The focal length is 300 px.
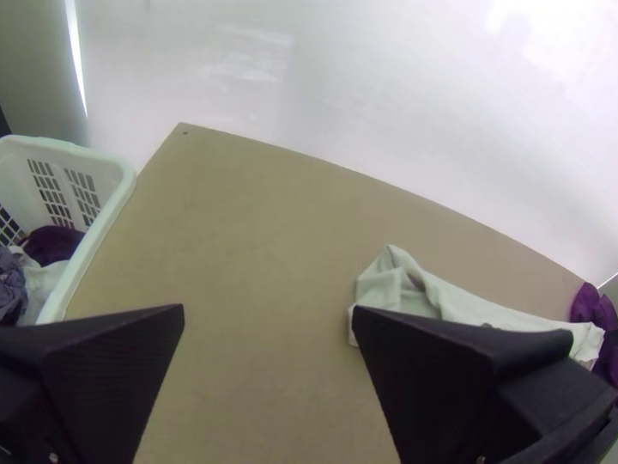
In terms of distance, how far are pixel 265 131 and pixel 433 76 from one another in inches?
13.58

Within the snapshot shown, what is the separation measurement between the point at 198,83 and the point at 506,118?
1.963ft

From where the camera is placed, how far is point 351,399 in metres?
0.275

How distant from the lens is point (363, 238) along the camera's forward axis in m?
0.401

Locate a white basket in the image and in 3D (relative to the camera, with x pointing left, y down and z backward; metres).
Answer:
[69, 150], at (0.371, -0.133, -0.340)

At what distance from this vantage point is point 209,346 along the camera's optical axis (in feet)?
0.877

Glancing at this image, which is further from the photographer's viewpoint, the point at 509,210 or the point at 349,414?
the point at 509,210

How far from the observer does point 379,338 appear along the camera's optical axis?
9.2 centimetres

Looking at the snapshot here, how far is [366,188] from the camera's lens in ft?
1.509

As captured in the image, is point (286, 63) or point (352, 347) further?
point (286, 63)

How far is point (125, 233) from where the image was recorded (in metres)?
0.307

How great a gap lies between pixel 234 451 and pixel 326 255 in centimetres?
24.8

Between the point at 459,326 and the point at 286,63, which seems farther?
the point at 286,63

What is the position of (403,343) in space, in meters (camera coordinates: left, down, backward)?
(-0.028, 0.032, -0.078)

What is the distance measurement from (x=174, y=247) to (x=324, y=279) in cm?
18.1

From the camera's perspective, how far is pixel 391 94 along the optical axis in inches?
18.45

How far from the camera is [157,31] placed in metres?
0.410

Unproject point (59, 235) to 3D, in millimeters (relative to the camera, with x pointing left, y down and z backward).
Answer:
(534, 6, -473)
